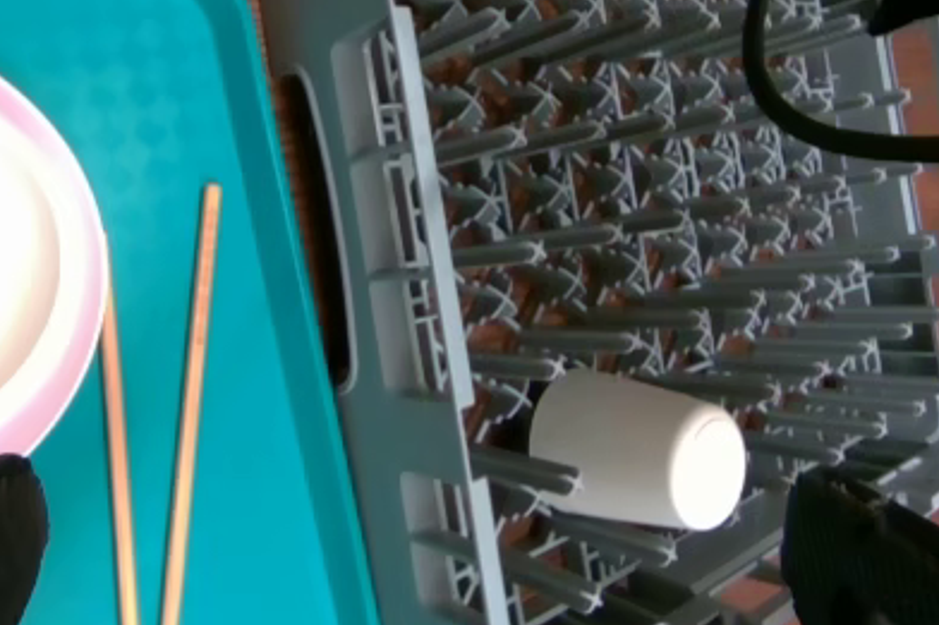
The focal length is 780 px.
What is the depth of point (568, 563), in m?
0.445
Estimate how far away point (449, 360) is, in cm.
30.5
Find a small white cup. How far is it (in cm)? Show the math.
Pixel: (650, 444)
Opposite edges: (530, 430), (743, 475)
Size in pixels = sqrt((743 - 530)^2 + (475 - 430)^2) = 218 px
Real size: about 10.3 cm
Depth = focal length * real size / size in pixels = 780 * 10.3 / 218 = 36.9 cm
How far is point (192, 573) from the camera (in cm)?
33.8
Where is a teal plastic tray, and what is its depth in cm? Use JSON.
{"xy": [97, 8], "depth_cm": 34.0}
